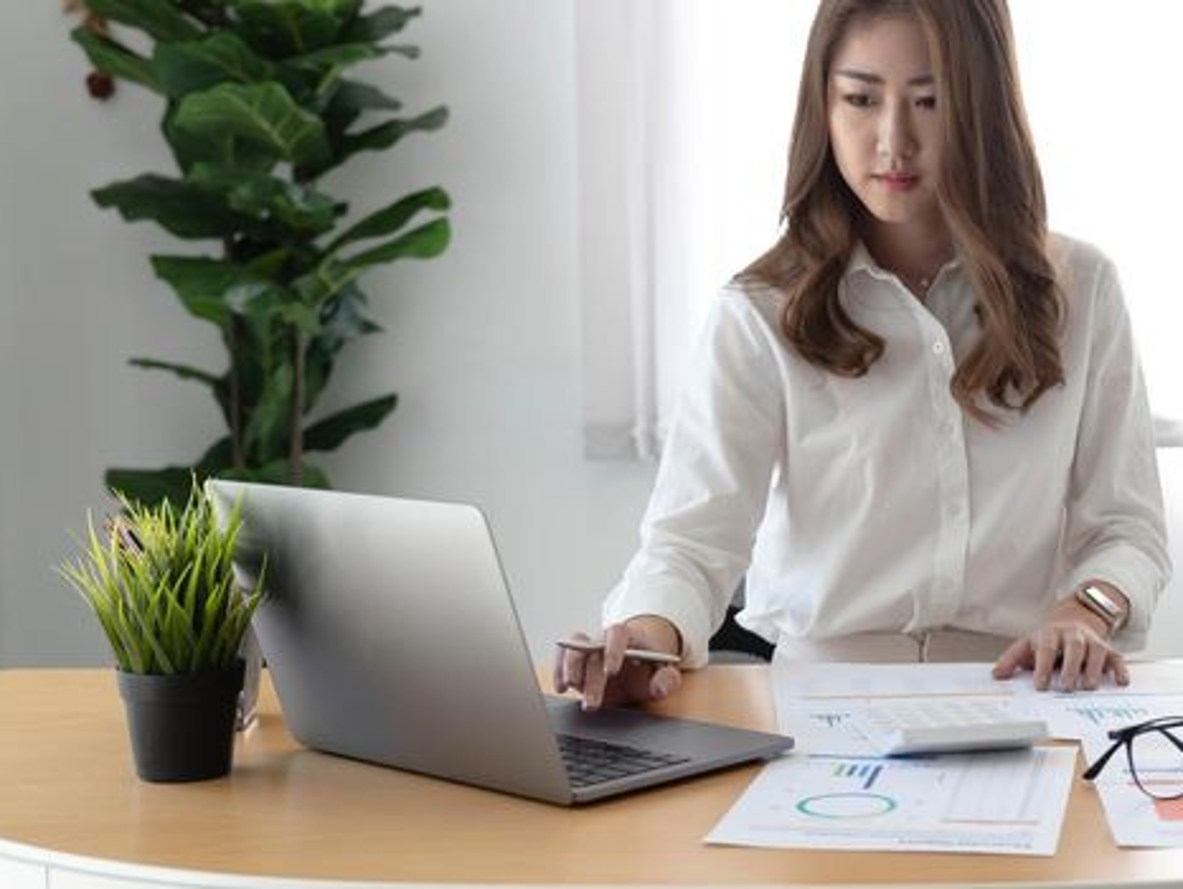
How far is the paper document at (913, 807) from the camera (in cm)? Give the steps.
Edge pixels: (730, 807), (1068, 804)
Real span: about 23.2 cm
Span in pixels = sqrt((1068 - 730)^2 + (807 - 804)^2) = 338 px
Focal length: about 2050 px
Distance = focal length * real span / span in pixels = 2050 * 23.2 / 338 = 140.7 cm
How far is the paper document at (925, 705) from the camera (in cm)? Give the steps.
Edge pixels: (774, 710), (1044, 710)
Real span: about 23.4 cm
Span in pixels = 1044 - 774 = 270 px
Distance = focal length * real span / span in pixels = 2050 * 23.4 / 270 = 177.7 cm
